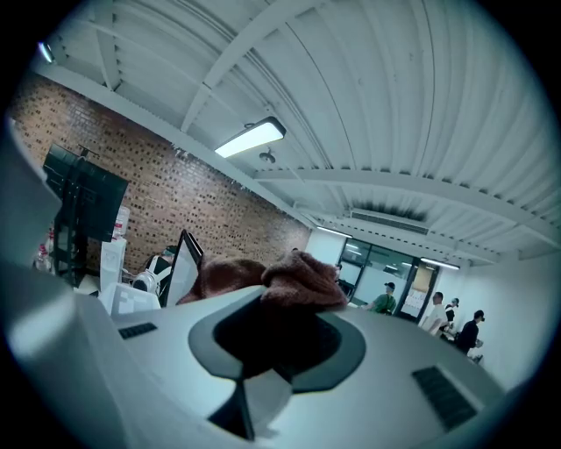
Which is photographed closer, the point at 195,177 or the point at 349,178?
the point at 349,178

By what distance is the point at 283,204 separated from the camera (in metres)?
3.635

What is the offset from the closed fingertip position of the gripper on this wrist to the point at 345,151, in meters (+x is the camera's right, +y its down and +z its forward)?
(0.754, -0.835, 1.148)

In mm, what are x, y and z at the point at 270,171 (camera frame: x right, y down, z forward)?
(-141, -1005, 2500)

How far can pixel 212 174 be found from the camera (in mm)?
2133

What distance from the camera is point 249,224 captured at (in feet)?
9.811

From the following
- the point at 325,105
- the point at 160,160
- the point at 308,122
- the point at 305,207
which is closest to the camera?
the point at 325,105

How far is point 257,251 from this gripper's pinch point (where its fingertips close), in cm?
335.7

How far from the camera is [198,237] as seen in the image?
221.5 cm

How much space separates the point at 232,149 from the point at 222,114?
547 mm

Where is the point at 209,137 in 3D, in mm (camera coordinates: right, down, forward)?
(-1162, -1468, 1900)

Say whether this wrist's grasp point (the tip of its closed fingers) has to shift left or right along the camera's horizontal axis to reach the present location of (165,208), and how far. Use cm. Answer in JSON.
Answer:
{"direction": "left", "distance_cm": 175.8}

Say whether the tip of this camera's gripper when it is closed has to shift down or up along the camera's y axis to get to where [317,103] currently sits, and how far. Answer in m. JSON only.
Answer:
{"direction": "up", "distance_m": 1.029}

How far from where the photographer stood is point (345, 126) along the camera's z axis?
95.2cm

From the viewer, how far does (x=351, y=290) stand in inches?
153.09

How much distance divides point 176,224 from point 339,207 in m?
3.304

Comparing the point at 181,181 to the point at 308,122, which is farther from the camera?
the point at 181,181

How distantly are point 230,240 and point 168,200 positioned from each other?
1.419m

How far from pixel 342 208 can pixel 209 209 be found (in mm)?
2790

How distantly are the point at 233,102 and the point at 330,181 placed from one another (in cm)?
148.7

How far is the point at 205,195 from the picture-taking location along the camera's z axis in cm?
214.7

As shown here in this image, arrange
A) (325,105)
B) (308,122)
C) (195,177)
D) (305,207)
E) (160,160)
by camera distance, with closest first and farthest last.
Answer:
1. (325,105)
2. (308,122)
3. (160,160)
4. (195,177)
5. (305,207)

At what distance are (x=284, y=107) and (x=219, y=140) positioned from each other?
1461mm

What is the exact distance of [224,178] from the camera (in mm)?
2315

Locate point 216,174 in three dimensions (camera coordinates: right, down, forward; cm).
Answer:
(-110.2, -87.0, 217.4)

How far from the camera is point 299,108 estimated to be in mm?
957
